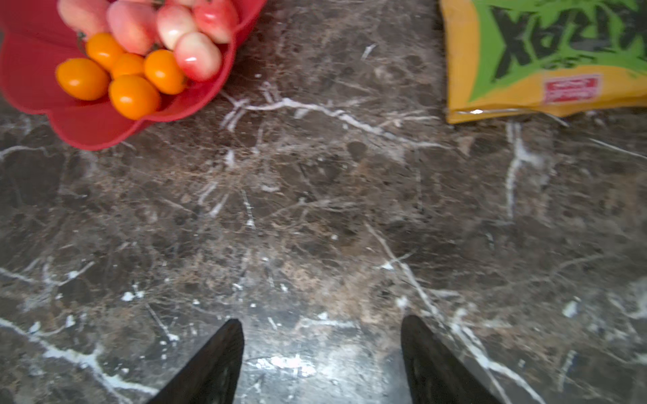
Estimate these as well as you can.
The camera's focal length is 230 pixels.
Prompt: How far do the fingertips need to slide left or right to match up with the small bright orange oval fruit located at 135,98?
Response: 15.7 cm left

Prompt: How far do the fingertips need to slide left or right to match up with the yellow-green snack bag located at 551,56?
Response: 16.2 cm right

Prompt: distance from camera to the small bright orange oval fruit located at 135,98?
Response: 18.8 cm

Prompt: How far does the TCP still need to travel forward to reach the level of the yellow-green snack bag?
Response: 12.6 cm

